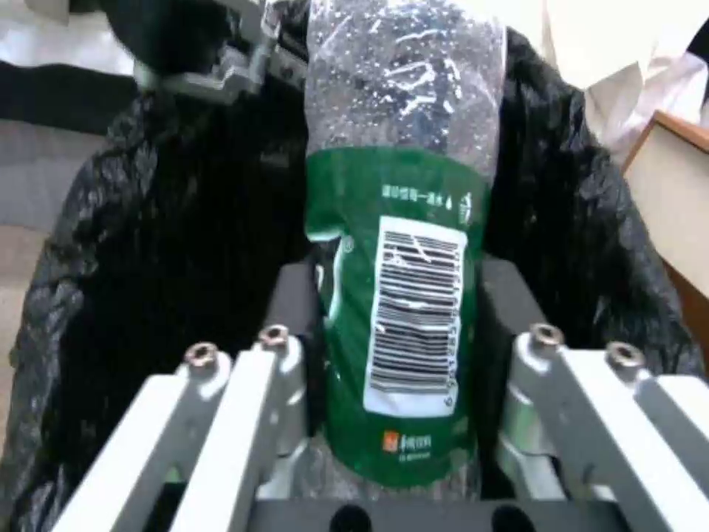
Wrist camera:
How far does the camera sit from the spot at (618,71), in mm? 580 mm
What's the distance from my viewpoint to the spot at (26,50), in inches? 16.2 in
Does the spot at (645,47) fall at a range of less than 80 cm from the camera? Yes
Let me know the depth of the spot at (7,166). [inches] 21.0 in
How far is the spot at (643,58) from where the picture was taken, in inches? 21.9 in
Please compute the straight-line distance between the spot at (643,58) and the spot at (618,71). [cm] 3.2 cm
